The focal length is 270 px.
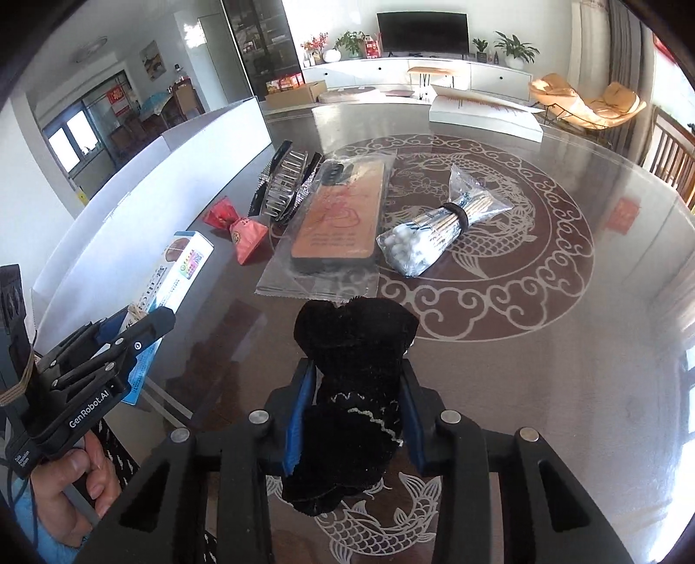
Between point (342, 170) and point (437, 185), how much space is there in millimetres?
115

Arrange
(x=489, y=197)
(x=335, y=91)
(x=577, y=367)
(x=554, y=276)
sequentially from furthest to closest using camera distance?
(x=335, y=91)
(x=489, y=197)
(x=554, y=276)
(x=577, y=367)

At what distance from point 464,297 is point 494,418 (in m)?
0.09

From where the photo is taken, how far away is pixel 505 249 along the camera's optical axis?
213 millimetres

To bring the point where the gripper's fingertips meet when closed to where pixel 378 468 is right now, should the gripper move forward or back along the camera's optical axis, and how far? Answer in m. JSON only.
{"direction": "back", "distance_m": 0.039}

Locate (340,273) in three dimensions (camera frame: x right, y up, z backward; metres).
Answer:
(-0.009, 0.021, -0.222)

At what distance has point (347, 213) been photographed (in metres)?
0.25

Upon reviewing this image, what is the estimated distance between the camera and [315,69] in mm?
2144

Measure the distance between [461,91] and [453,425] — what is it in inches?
21.41

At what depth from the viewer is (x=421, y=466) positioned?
63mm

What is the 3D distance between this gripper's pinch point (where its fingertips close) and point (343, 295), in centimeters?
9.2

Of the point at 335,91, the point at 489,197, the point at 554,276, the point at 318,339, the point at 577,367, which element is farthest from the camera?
the point at 335,91

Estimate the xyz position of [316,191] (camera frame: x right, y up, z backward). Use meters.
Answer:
(-0.040, 0.122, -0.287)

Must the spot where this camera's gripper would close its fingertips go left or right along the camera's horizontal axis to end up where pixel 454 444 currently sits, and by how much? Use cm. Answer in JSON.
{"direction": "right", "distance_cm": 2.8}

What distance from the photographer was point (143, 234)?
248 mm

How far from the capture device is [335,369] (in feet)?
0.37

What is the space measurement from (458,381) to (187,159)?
1.308ft

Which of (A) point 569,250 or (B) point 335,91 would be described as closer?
(A) point 569,250

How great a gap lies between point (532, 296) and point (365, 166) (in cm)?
23.2

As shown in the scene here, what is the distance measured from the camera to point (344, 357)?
0.378 ft

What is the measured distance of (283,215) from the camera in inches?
10.89

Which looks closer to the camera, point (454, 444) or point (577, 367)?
point (454, 444)

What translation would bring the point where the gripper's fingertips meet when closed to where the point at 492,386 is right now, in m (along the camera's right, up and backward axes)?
(0.092, -0.022, -0.024)

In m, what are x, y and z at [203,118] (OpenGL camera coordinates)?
(-0.296, 0.361, -0.387)

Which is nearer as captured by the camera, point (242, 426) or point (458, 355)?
point (242, 426)

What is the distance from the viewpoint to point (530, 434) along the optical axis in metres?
0.06

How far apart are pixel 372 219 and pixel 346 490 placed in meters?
0.21
